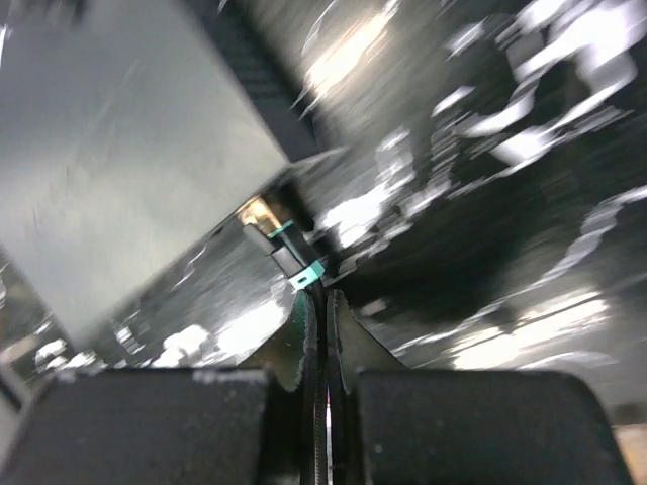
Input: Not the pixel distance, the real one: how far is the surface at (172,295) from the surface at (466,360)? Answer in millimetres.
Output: approximately 135 mm
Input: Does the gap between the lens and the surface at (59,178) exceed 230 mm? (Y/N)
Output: N
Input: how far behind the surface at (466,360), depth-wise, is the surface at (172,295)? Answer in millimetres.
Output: approximately 50 mm
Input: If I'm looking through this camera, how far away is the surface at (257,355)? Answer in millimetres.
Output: approximately 87 mm
